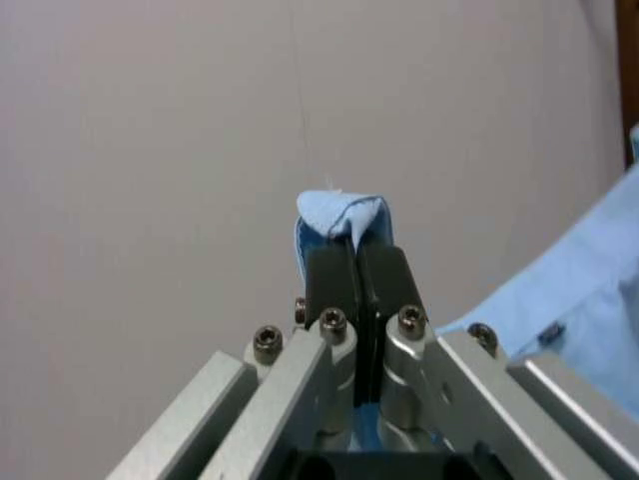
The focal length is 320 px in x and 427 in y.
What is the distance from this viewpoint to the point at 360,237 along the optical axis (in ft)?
0.442
